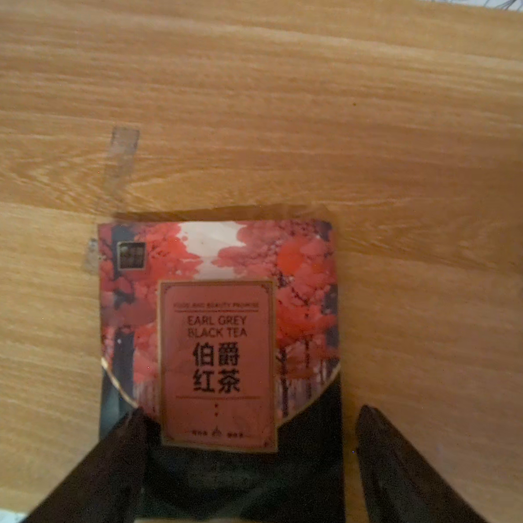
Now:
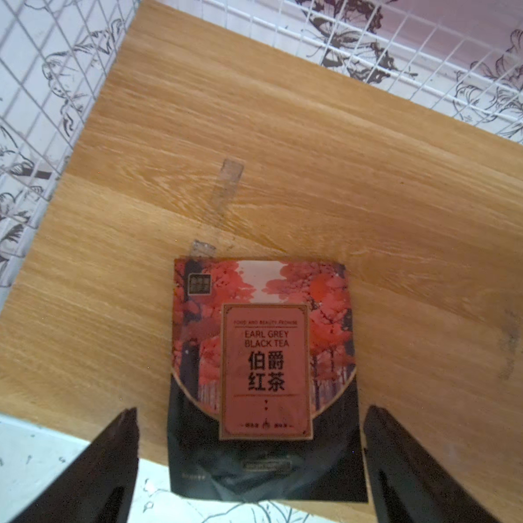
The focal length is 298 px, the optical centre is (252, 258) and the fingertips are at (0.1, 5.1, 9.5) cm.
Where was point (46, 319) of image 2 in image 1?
out of view
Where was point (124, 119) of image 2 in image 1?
out of view
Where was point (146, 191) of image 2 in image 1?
[22, 191]
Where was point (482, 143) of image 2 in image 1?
[462, 23]
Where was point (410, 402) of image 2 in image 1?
[402, 396]
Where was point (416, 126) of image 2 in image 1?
[364, 23]
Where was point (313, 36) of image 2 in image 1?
out of view
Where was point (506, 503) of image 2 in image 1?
out of view
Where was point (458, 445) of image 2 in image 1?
[477, 441]
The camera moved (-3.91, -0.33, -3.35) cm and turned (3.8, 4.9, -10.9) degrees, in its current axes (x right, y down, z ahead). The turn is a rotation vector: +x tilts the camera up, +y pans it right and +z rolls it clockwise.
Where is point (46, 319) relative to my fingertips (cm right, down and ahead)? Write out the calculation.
In image 1: out of view, so can't triangulate
Estimated depth ≈ 12.1 cm
Right of the camera ≈ -8.4 cm
Down from the camera ≈ 2.3 cm
From the fingertips = (right, down, depth) - fingertips = (-8.4, 2.3, 12.1) - (0.1, 5.1, 9.5) = (-8.5, -2.8, 2.6) cm
If I closed now, would that point be between the fingertips? no
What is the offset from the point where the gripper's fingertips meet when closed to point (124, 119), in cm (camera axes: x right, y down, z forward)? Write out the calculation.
In image 1: out of view, so can't triangulate
Estimated depth ≈ 14.3 cm
Right of the camera ≈ -6.1 cm
Down from the camera ≈ -6.2 cm
From the fingertips = (right, down, depth) - fingertips = (-6.1, -6.2, 14.3) - (0.1, 5.1, 9.5) = (-6.2, -11.3, 4.8) cm
If I closed now, would that point be between the fingertips? no
